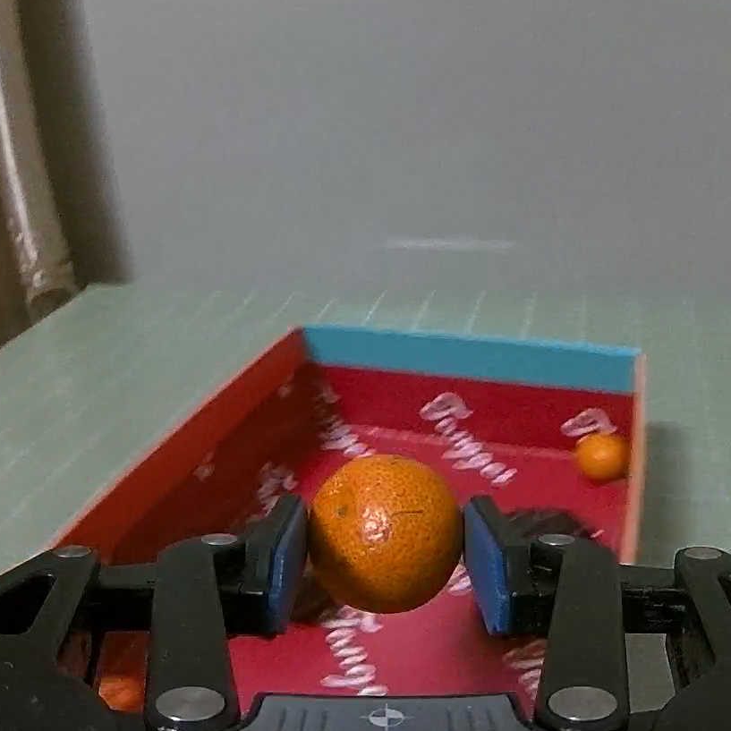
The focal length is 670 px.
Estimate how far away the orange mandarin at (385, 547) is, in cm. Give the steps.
True size ~ 3.5 cm
Endpoints: (384, 453), (387, 613)
Apparent size = sqrt((387 - 384)**2 + (613 - 453)**2) = 160 px
Depth = focal length * true size / apparent size = 670 * 3.5 / 160 = 14.7 cm
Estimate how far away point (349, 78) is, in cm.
53.8
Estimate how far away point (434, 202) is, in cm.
56.1
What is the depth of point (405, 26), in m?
0.503
